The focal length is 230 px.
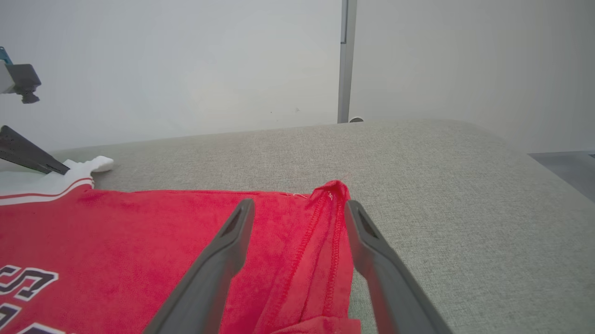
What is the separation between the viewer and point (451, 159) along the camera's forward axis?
0.27 meters

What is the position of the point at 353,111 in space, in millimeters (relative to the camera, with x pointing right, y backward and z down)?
(171, -675, -163)

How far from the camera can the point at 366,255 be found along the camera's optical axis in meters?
0.08

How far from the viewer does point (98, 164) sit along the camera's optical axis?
0.891 ft

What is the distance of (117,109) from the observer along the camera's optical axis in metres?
0.54

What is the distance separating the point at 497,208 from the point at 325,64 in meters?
0.43

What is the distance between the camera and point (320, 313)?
13.9 cm

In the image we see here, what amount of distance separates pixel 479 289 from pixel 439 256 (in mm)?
30

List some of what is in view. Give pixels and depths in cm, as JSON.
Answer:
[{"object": "garment", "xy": [140, 232], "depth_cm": 19.8}, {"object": "vertical post", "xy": [346, 60], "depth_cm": 57.0}]

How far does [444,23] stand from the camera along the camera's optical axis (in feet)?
1.83

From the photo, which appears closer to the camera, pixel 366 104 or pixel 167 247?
pixel 167 247

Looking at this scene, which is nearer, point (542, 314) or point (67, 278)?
point (542, 314)

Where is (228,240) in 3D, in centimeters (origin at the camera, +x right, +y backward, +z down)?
(-2.4, -8.3, 2.7)

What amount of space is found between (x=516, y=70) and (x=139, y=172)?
3.148ft

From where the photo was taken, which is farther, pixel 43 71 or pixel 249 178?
pixel 43 71

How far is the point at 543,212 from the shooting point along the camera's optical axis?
7.93 inches

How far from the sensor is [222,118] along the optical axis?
577 millimetres

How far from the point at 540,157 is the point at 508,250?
1.03 meters
